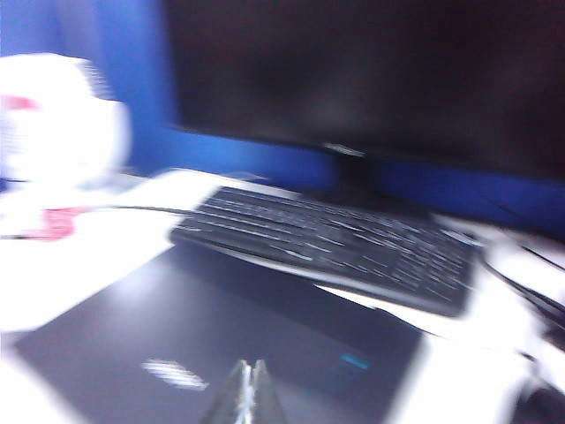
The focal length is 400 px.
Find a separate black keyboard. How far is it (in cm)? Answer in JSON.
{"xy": [404, 261], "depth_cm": 50.9}
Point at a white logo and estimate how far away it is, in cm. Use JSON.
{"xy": [169, 371], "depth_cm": 36.4}
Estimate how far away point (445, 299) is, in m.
0.45
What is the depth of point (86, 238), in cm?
60.1
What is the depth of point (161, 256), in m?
0.53
